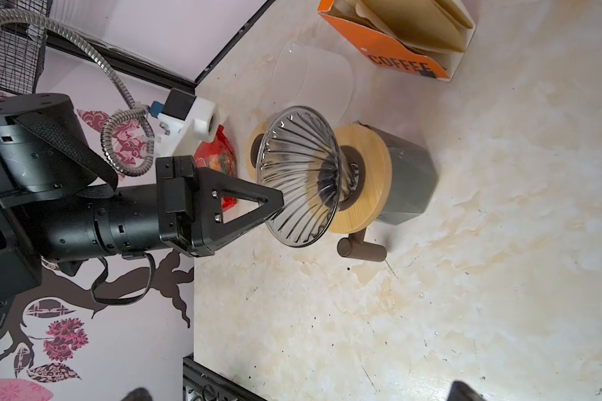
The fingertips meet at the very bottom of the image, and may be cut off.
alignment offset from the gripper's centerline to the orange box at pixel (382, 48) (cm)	9.9 right and 10.7 up
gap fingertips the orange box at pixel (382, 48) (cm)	35.0
